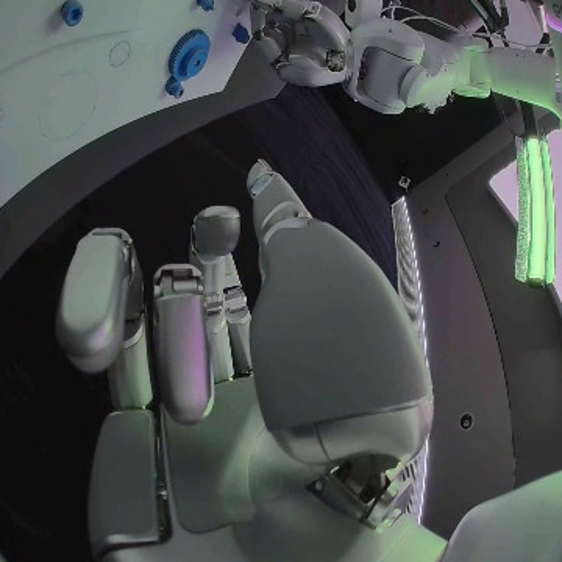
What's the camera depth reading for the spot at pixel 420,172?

about 2.31m

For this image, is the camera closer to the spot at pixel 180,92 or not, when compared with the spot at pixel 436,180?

yes

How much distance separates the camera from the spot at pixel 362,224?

about 1.64m

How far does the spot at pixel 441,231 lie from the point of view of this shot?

about 1.76m

